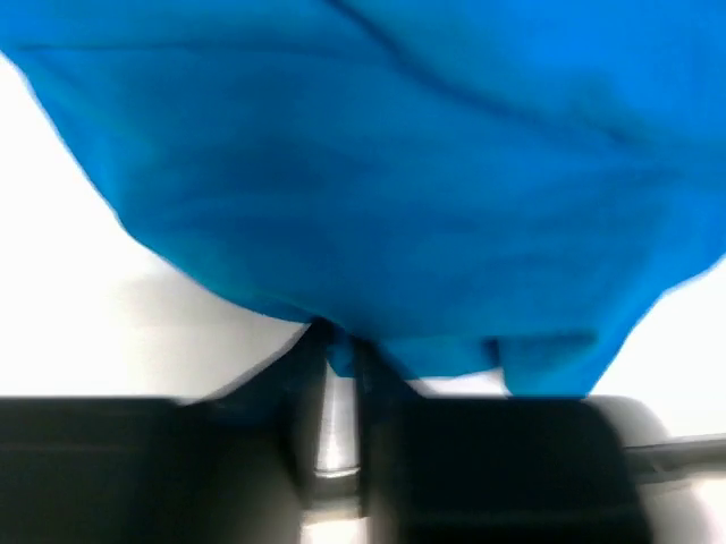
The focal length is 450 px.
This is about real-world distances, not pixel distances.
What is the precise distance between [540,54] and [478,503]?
0.101 m

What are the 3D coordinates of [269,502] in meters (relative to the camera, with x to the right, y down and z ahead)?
(-0.012, 0.032, 0.062)

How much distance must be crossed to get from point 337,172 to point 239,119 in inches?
1.05

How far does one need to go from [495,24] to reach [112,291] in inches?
4.96

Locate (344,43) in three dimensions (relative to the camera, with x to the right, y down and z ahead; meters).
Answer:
(-0.002, -0.051, 0.097)

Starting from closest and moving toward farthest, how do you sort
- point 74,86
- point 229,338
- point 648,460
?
point 74,86, point 229,338, point 648,460

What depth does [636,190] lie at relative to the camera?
12.6 cm

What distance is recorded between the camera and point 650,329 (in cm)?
16.9

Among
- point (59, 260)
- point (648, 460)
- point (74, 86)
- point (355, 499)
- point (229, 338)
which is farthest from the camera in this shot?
point (648, 460)

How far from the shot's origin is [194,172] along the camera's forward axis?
0.109 meters

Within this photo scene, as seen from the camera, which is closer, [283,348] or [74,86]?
[74,86]

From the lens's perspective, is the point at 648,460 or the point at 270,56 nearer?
the point at 270,56

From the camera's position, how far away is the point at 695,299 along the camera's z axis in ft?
0.534

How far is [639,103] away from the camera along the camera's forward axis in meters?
0.109

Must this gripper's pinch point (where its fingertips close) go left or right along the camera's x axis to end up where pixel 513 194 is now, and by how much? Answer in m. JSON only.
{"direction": "right", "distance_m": 0.049}

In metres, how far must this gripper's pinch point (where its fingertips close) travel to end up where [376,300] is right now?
0.023

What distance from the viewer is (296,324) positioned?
0.150 metres

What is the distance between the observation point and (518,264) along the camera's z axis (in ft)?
0.431

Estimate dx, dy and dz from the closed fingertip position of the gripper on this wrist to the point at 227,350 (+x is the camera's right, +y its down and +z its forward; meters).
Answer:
(-0.038, 0.009, 0.003)

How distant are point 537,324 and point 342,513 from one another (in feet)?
0.470

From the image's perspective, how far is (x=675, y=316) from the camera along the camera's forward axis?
167 millimetres

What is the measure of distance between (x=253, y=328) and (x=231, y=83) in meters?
0.078

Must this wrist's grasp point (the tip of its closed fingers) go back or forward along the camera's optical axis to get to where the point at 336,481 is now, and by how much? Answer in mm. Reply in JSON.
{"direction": "forward", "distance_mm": 52}

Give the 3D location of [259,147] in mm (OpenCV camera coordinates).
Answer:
(-23, -31, 108)

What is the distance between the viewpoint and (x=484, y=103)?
108 millimetres

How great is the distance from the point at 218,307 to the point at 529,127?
0.342 feet

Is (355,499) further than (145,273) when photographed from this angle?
No
